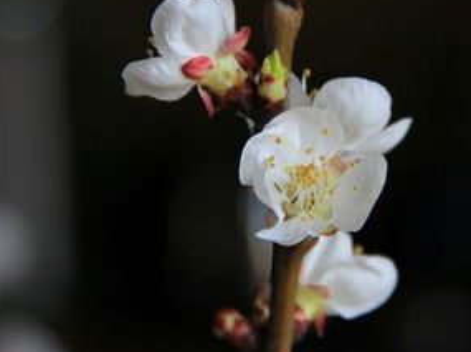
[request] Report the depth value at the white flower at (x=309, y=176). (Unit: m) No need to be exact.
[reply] 0.27 metres
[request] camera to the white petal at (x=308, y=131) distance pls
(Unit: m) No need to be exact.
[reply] 0.26 metres
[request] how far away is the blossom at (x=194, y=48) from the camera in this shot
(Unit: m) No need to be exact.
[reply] 0.27 metres
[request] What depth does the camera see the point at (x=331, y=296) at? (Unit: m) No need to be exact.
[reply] 0.28 metres
